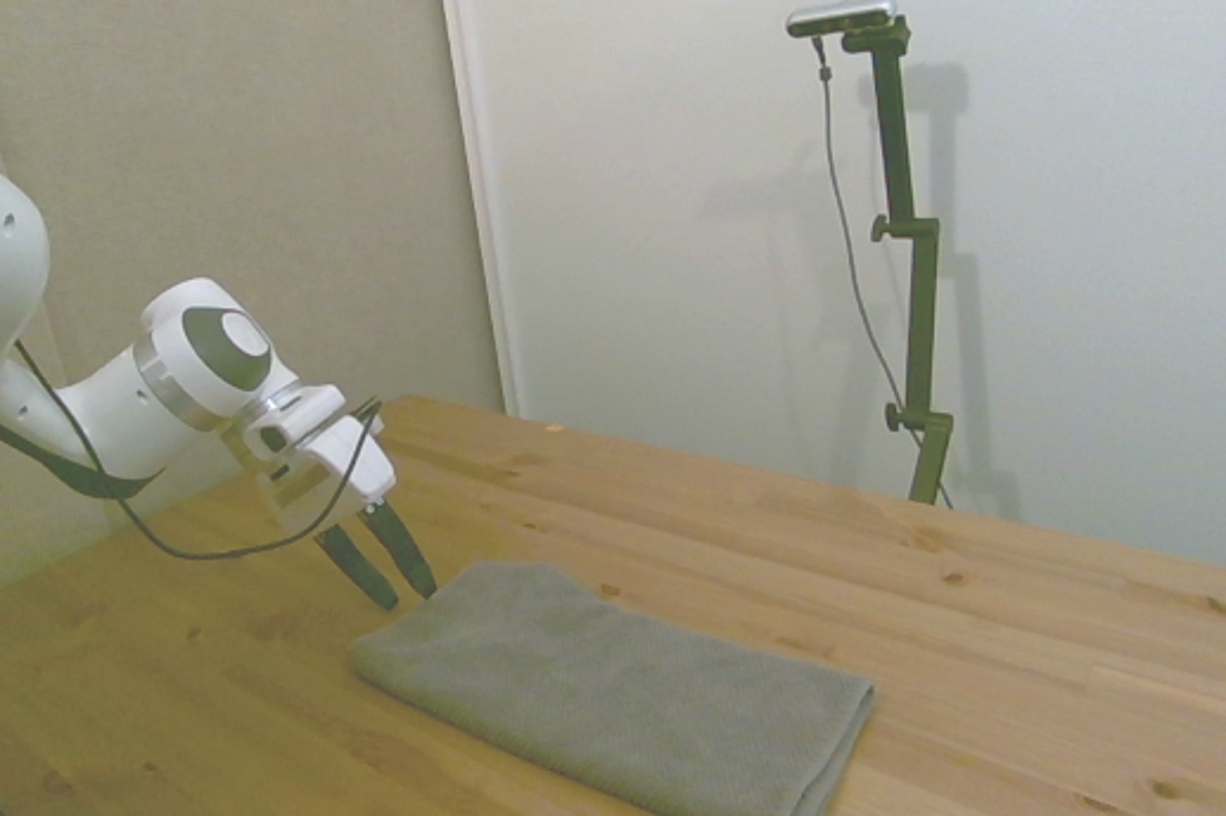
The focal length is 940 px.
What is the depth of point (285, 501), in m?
0.893
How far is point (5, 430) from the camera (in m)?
0.663
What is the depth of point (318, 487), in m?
0.825
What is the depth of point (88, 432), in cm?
72.2
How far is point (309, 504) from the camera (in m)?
0.855
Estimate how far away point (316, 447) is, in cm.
77.7
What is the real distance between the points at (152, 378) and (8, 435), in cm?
10.3
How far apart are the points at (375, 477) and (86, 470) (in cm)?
22.1
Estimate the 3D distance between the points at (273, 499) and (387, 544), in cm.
15.6
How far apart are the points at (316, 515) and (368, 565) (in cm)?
7.9
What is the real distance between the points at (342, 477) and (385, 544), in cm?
7.6
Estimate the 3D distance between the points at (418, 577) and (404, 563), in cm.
1.9
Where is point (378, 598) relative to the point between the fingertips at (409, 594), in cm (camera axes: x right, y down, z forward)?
-3.3, 1.2, 2.4
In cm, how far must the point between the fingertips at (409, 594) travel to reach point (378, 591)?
4.3
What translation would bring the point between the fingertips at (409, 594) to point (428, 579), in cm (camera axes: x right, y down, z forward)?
2.2, -2.4, -3.5
